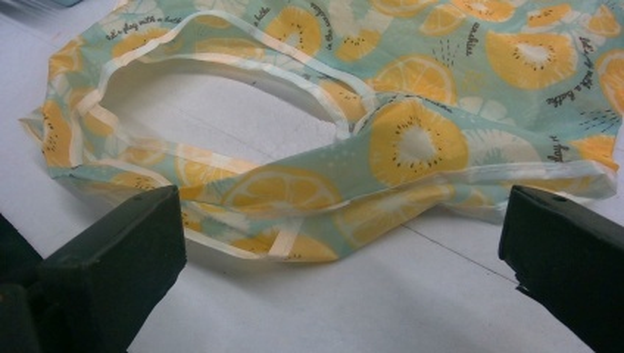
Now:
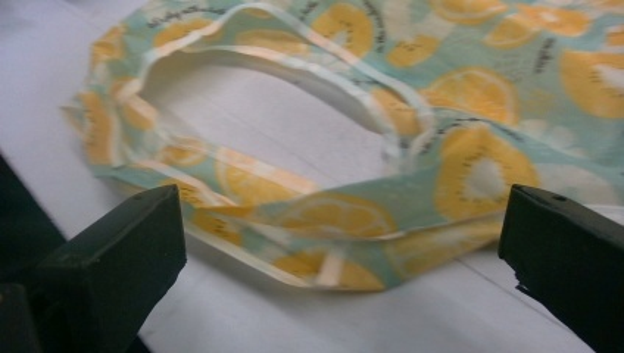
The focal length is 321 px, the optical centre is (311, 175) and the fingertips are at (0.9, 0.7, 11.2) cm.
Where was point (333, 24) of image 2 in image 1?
[285, 27]
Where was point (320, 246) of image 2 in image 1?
[276, 226]
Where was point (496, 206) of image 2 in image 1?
[430, 169]
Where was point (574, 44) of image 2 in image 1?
[498, 28]
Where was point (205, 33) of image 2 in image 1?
[162, 41]
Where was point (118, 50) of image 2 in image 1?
[76, 62]
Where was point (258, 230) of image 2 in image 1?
[219, 218]
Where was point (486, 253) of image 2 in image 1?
[431, 218]
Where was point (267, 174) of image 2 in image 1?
[223, 164]
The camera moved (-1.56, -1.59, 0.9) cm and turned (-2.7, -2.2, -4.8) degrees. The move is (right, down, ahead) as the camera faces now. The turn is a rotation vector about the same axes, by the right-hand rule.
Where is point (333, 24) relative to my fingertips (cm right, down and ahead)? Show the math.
In image 1: (285, 27)
Lens distortion: small
Corrected for the turn = (285, 27) rotated by (2.7, 2.2, 4.8) degrees = (310, 7)
Parallax in x = 310 - 333 = -23 px
Pixels from centre = 310 - 311 = -1 px
Depth = (focal length × move right - pixels from centre × move ahead) / parallax = (321 × (-1.56) - (-1) × 0.9) / (-23) = (-500.76 - (-0.9)) / (-23) = -499.86 / (-23) = 21.7 cm
Right of the camera = (x - centre x) × depth / focal length = (333 - 311) × 21.7 / 321 = 1.5 cm
Down from the camera = (y - centre y) × depth / focal length = (24 - 175) × 21.7 / 321 = -10.2 cm
Offset = (right, down, depth) - fingertips = (1.5, -10.2, 21.7) - (0.9, 0.7, 11.2) = (0.6, -10.9, 10.5) cm
Between the fingers? no
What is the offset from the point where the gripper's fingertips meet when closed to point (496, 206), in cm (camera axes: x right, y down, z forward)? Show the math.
In image 1: (430, 169)
Lens distortion: small
Corrected for the turn = (430, 169) rotated by (2.7, 2.2, 4.8) degrees = (445, 164)
Parallax in x = 445 - 496 = -51 px
Pixels from centre = 445 - 311 = 134 px
Depth = (focal length × move right - pixels from centre × move ahead) / parallax = (321 × (-1.56) - 134 × 0.9) / (-51) = (-500.76 - 120.6) / (-51) = -621.36 / (-51) = 12.2 cm
Right of the camera = (x - centre x) × depth / focal length = (496 - 311) × 12.2 / 321 = 7.0 cm
Down from the camera = (y - centre y) × depth / focal length = (206 - 175) × 12.2 / 321 = 1.2 cm
Offset = (right, down, depth) - fingertips = (7.0, 1.2, 12.2) - (0.9, 0.7, 11.2) = (6.1, 0.5, 1.0) cm
Between the fingers? no
